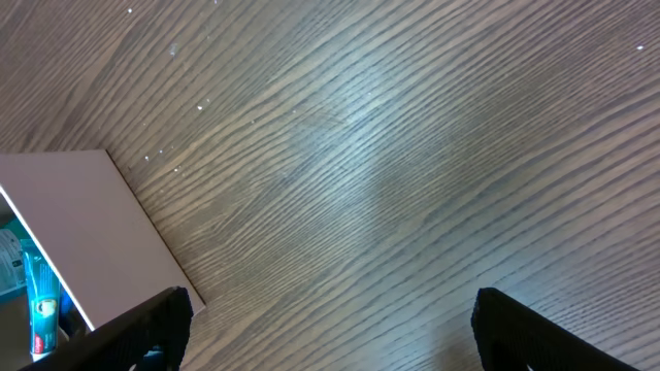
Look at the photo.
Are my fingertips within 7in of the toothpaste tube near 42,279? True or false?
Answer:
false
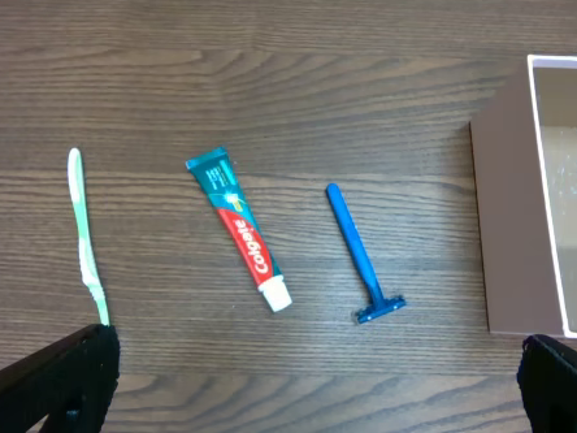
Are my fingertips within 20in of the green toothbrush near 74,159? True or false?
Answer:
true
